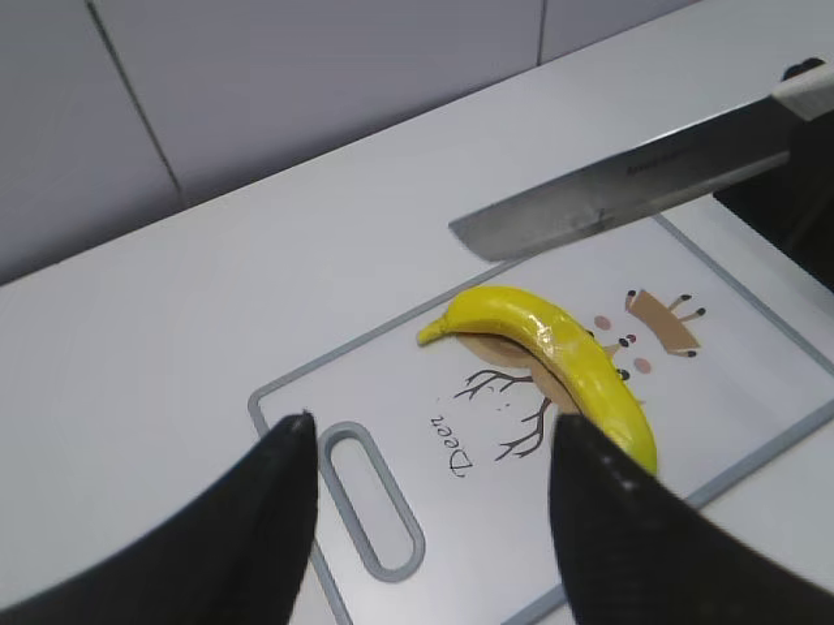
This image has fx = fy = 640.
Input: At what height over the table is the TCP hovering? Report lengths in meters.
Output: 0.293 m
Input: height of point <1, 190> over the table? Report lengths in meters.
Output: 0.073 m
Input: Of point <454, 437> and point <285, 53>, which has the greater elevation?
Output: Point <285, 53>
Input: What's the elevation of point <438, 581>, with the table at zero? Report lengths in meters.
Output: 0.000 m
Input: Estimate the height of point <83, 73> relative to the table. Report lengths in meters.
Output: 0.143 m
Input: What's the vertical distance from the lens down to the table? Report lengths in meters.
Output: 0.408 m
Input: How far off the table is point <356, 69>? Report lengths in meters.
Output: 0.058 m
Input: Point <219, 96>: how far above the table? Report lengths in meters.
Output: 0.083 m
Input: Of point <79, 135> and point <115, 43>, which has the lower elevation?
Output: Point <79, 135>
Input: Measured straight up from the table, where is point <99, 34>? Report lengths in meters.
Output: 0.168 m
